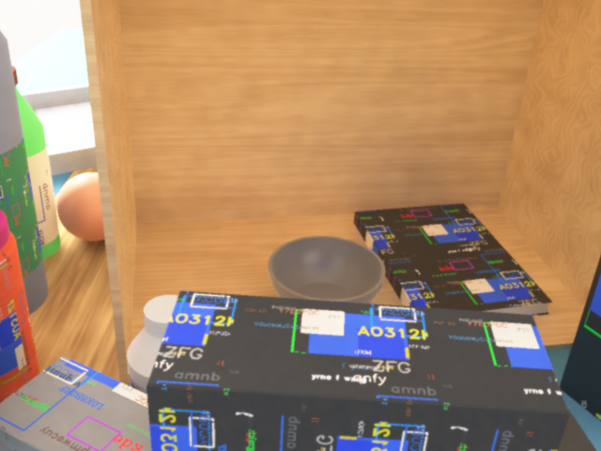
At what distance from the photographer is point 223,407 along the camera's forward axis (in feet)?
0.881

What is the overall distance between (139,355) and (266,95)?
0.341 m

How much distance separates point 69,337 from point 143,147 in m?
0.212

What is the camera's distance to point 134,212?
2.401 ft

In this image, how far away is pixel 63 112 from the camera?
3.364ft

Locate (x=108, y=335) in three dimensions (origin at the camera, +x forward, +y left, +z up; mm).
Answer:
(606, 165, -95)

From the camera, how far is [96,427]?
415 mm

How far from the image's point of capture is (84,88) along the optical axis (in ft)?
3.458

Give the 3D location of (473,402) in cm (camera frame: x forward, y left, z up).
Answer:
(26.3, -6.6, -6.7)

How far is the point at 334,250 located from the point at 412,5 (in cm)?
25.5

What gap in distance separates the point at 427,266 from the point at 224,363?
43.7 centimetres

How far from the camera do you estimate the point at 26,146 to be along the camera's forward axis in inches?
25.29

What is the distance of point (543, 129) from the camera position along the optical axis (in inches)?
28.35

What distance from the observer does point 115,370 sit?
1.869 feet

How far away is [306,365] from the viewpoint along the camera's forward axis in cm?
27.7

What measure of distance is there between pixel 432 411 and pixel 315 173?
519 mm

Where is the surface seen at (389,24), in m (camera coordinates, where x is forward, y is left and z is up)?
(0.695, -0.089, 0.201)
